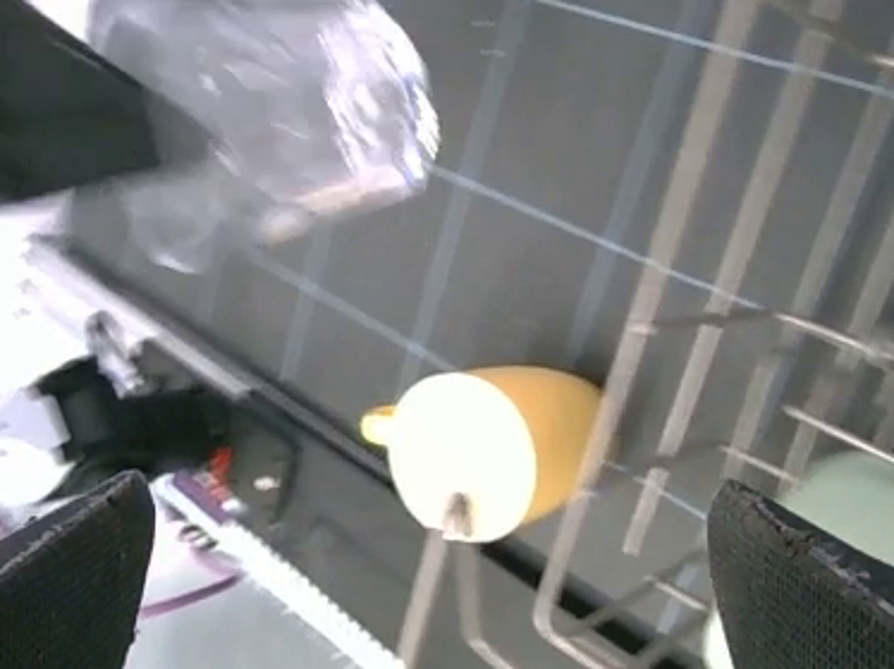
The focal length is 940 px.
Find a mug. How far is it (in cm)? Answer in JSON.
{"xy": [493, 438], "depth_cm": 43.0}
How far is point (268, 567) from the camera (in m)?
0.697
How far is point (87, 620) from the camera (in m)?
0.119
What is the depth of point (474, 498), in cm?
44.1
